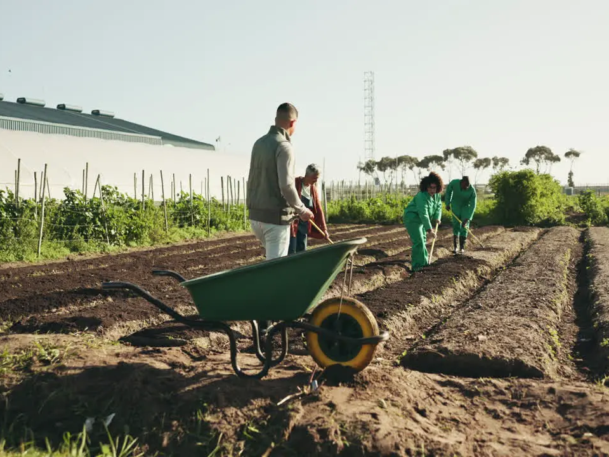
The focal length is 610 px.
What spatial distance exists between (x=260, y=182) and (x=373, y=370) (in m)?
1.62

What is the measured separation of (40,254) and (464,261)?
8.12m

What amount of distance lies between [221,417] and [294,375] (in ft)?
2.50

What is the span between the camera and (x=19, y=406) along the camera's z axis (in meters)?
3.72

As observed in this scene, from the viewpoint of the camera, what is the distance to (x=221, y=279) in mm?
3694

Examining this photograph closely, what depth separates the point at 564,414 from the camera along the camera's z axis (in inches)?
143

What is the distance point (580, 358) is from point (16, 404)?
4.63 meters

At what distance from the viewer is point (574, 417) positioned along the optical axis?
11.6ft

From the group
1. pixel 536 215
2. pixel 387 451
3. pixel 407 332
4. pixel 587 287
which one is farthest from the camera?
pixel 536 215

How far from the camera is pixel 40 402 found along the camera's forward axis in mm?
3704

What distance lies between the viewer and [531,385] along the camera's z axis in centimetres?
413

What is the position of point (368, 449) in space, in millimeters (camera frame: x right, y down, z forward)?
(327, 1127, 3123)

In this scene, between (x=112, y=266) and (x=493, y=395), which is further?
(x=112, y=266)

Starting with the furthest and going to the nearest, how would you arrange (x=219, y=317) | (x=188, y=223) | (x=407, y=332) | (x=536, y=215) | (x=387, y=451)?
(x=536, y=215), (x=188, y=223), (x=407, y=332), (x=219, y=317), (x=387, y=451)

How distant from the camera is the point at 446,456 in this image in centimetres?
308

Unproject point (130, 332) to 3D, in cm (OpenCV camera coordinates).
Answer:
(-172, 103, 613)

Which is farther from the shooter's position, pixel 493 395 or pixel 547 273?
pixel 547 273

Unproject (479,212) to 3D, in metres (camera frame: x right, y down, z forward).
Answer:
(7.34, -0.65, 25.37)

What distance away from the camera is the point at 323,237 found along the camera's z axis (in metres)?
5.86

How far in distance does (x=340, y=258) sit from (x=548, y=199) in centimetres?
2154

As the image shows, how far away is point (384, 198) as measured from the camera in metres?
28.9

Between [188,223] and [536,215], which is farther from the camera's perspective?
[536,215]

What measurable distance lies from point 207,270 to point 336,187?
22.3 metres
